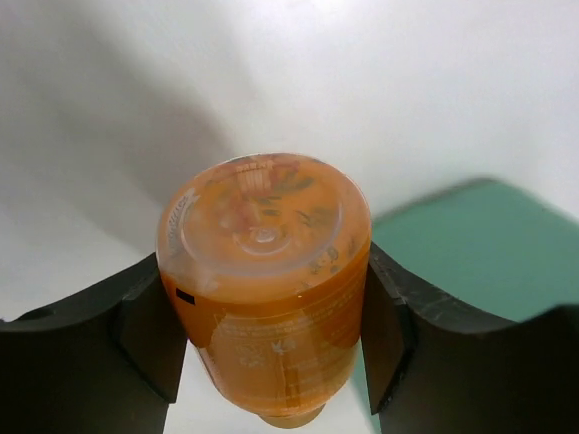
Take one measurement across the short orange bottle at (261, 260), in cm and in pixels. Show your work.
Real size ≈ 8.1 cm
Opposite edges: (244, 408), (274, 154)
Size in the image = √((274 - 244)² + (408 - 154)²) = 256 px
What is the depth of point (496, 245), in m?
0.248
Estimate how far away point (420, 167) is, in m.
0.275
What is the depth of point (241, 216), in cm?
11.1
